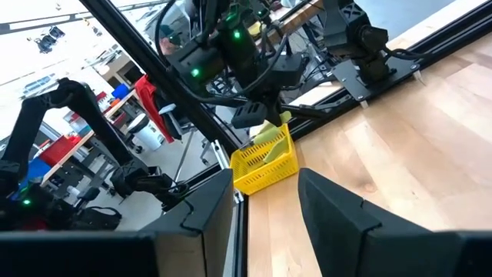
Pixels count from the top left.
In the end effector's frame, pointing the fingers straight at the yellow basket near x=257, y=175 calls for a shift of 1 cm to the right and 19 cm down.
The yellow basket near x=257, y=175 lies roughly 40 cm from the fingertips.
